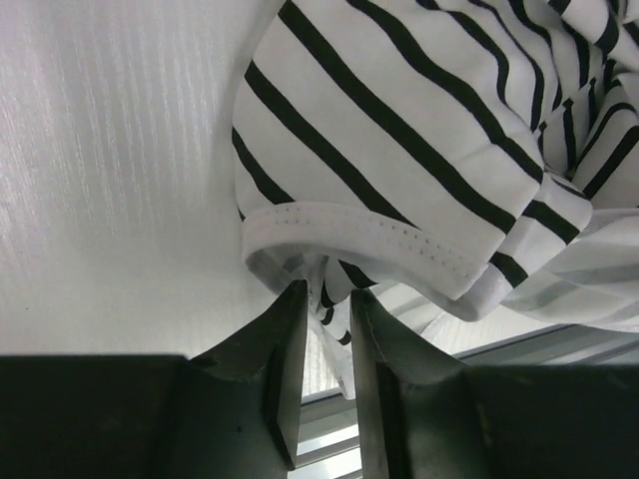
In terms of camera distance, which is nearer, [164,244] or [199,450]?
[199,450]

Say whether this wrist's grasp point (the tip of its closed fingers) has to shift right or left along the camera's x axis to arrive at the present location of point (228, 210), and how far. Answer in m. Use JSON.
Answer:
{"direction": "left", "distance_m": 0.034}

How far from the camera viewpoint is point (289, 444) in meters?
0.07

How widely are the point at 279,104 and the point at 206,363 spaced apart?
69mm

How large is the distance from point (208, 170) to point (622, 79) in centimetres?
13.4

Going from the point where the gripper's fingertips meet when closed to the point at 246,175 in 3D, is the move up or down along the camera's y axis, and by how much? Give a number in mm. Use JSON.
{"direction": "up", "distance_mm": 38}

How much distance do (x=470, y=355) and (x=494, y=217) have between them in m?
0.15

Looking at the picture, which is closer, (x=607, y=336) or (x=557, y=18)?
(x=557, y=18)

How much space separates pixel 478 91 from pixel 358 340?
0.225ft

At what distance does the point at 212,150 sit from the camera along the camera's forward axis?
0.12 m

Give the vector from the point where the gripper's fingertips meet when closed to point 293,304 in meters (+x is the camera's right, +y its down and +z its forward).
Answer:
(-0.010, 0.000, -0.035)

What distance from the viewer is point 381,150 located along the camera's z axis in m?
0.10

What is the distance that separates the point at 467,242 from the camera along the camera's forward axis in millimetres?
95

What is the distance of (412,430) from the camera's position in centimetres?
4.4

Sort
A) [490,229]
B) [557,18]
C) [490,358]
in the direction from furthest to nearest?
[490,358] > [557,18] > [490,229]

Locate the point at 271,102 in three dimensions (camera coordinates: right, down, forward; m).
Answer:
(-0.015, -0.037, 0.106)

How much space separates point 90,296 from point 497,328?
0.20 metres

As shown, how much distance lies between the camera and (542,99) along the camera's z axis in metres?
0.12

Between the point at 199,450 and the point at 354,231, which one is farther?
the point at 354,231

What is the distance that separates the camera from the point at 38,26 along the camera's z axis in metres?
0.10

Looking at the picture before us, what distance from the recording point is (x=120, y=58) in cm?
10.3

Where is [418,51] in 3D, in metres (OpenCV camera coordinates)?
(0.024, -0.048, 0.098)

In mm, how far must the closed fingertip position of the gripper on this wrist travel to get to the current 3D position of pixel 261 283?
25

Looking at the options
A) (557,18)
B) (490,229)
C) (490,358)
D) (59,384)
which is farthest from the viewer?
(490,358)

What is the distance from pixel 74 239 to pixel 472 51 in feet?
0.41

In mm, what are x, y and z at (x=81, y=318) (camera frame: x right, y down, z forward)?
(-81, 26, 129)

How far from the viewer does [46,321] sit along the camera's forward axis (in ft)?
0.41
